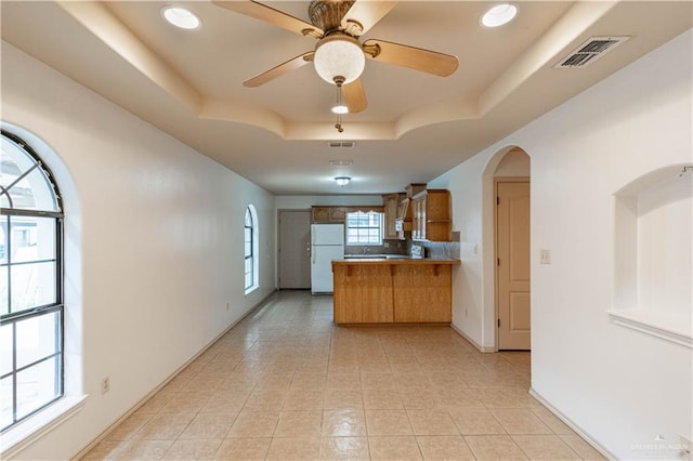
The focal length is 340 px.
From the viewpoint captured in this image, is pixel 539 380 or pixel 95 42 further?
pixel 539 380

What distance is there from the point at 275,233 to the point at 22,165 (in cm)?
647

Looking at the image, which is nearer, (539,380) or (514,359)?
(539,380)

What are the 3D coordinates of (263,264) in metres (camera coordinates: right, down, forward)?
(-1.72, 0.71, 7.16)

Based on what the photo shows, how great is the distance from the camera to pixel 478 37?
1949mm

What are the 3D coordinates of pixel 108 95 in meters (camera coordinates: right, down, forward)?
(-1.60, -0.91, 2.32)

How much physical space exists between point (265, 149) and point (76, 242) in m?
2.07

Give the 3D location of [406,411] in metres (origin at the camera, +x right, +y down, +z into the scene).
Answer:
(0.46, 1.39, 2.65)

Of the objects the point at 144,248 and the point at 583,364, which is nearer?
the point at 583,364

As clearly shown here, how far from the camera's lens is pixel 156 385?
2.97m

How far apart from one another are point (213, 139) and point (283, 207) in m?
5.03

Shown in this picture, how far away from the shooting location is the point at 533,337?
2922 millimetres

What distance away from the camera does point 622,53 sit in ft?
5.90

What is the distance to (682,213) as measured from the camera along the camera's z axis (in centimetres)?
174

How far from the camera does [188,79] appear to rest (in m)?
2.48

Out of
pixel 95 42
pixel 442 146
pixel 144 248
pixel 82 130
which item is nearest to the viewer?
pixel 95 42

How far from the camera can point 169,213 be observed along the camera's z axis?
3230 millimetres

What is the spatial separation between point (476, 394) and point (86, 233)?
3.18 m

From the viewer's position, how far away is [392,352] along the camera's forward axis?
3998 mm

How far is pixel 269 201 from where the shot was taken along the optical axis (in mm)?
7727

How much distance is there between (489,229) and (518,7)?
2.63 meters

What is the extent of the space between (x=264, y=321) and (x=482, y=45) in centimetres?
470

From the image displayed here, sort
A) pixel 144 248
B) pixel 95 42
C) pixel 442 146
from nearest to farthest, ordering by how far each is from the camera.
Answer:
pixel 95 42
pixel 144 248
pixel 442 146
